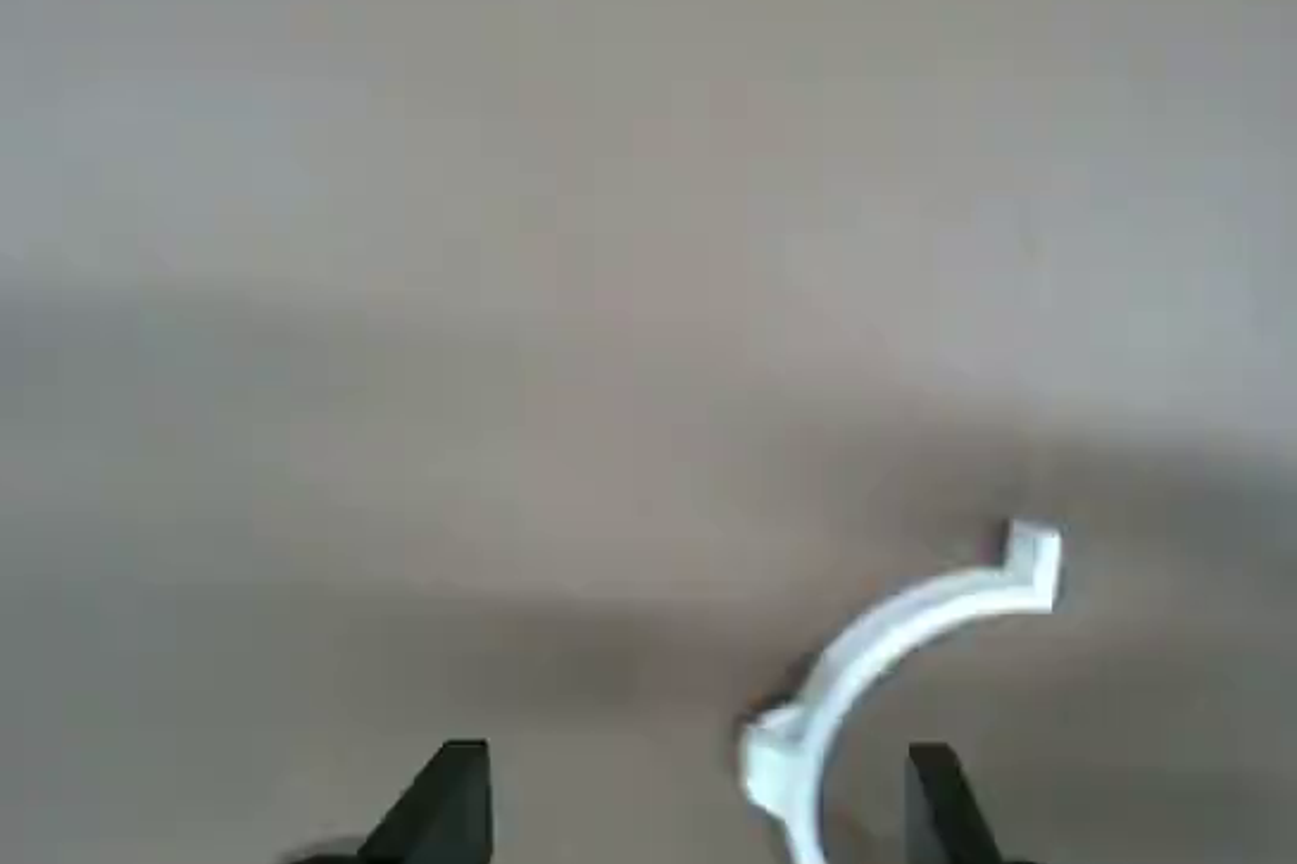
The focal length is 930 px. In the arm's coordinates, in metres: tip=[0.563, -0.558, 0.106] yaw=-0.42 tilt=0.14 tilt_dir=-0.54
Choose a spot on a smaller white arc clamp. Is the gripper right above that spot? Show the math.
Smaller white arc clamp: at (786, 746)
Where the gripper would land: (674, 599)
Gap right in the picture ~ 0.030 m
Gap up in the picture ~ -0.039 m
Picture right, in the arm's axes = (cos(yaw), sin(yaw)) = (cos(-0.42), sin(-0.42)) = (0.913, -0.408)
Picture up, in the arm's axes = (-sin(yaw), cos(yaw)) = (0.408, 0.913)
Move = gap right * picture right + gap up * picture up = 0.030 * (0.913, -0.408) + (-0.039) * (0.408, 0.913) = (0.011, -0.048) m
Goal = tip + move = (0.563, -0.558) + (0.011, -0.048) = (0.574, -0.606) m
Length of the move = sqrt(0.011**2 + (-0.048)**2) = 0.049 m
Lined up (within 0.02 m)? 0.049 >= 0.02, so no
